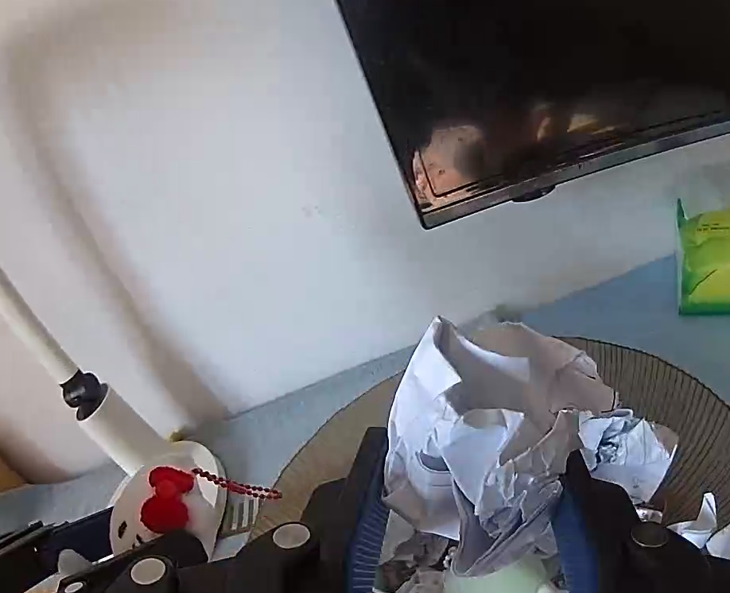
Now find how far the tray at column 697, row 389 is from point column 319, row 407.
30.9cm

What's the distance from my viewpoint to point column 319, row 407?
42.4cm

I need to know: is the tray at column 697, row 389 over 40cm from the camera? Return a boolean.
False

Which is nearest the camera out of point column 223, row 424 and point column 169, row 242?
Point column 169, row 242

